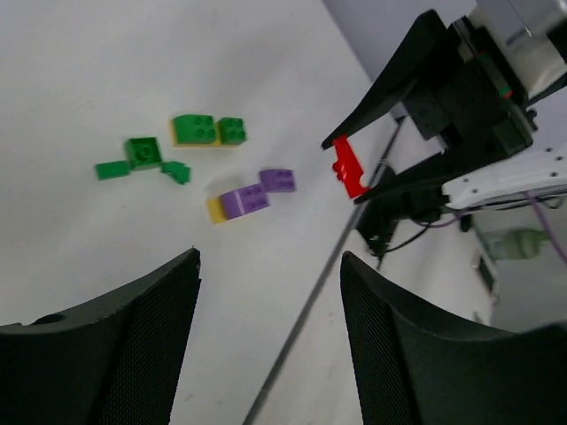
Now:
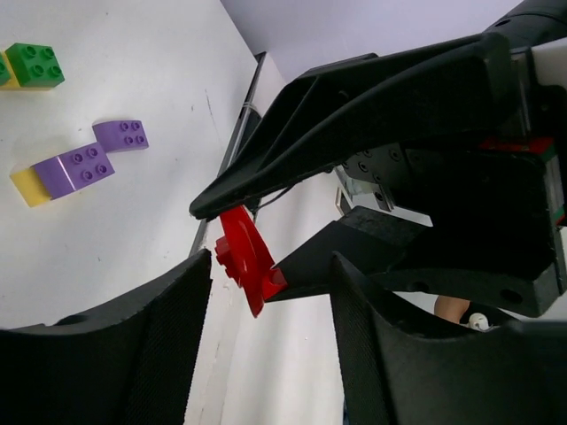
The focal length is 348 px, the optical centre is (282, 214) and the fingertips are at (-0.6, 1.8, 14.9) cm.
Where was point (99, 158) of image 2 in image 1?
[261, 194]
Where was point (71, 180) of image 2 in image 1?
[241, 207]
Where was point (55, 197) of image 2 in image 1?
[229, 218]
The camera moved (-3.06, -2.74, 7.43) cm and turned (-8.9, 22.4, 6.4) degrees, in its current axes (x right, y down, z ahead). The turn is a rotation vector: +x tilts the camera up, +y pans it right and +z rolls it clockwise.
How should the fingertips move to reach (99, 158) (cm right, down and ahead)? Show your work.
Same point in image 1: (261, 194)
Lens distortion: small
Corrected for the turn = (261, 194) rotated by (8.9, -22.4, -6.4) degrees = (105, 144)
Disparity in y = 144 − 158 = -14 px
Pixels from centre = 144 − 214 = -70 px
Depth = (focal length × move down − pixels from centre × move ahead) ÷ disparity = (348 × (-2.74) − (-70) × 7.43) ÷ (-14) = (-953.52 − (-520.1)) ÷ (-14) = -433.42 ÷ (-14) = 31.0 cm
Right of the camera = (x − centre x) × depth ÷ focal length = (99 − 282) × 31.0 ÷ 348 = -16.3 cm
Down from the camera = (y − centre y) × depth ÷ focal length = (158 − 214) × 31.0 ÷ 348 = -5.0 cm
Offset = (right, down, depth) − fingertips = (-16.3, -5.0, 31.0) − (-0.6, 1.8, 14.9) = (-15.7, -6.8, 16.1) cm
Between the fingers? no
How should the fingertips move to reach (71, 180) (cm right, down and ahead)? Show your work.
Same point in image 1: (241, 207)
Lens distortion: small
Corrected for the turn = (241, 207) rotated by (8.9, -22.4, -6.4) degrees = (82, 161)
Disparity in y = 161 − 180 = -19 px
Pixels from centre = 161 − 214 = -53 px
Depth = (focal length × move down − pixels from centre × move ahead) ÷ disparity = (348 × (-2.74) − (-53) × 7.43) ÷ (-19) = (-953.52 − (-393.79)) ÷ (-19) = -559.73 ÷ (-19) = 29.5 cm
Right of the camera ≈ -18.1 cm
Down from the camera ≈ -3.0 cm
Offset = (right, down, depth) − fingertips = (-18.1, -3.0, 29.5) − (-0.6, 1.8, 14.9) = (-17.5, -4.8, 14.6) cm
Between the fingers? no
